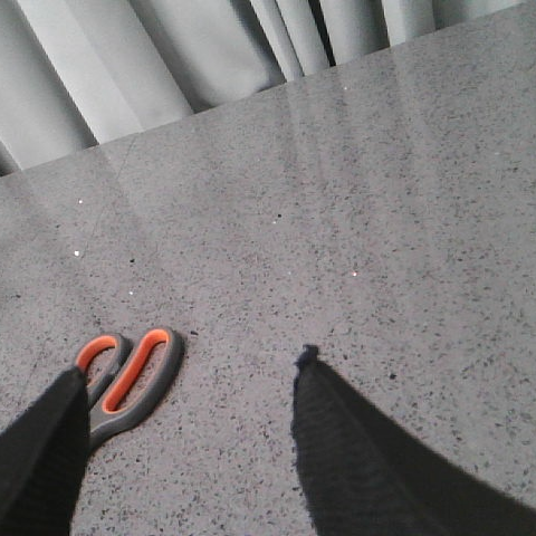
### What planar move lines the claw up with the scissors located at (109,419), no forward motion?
For a straight-on approach to the scissors located at (109,419), shift the end effector 4.6 cm left and 12.2 cm down.

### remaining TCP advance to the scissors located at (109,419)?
The forward offset of the scissors located at (109,419) from the gripper's fingertips along the gripper's axis is 15.7 cm.

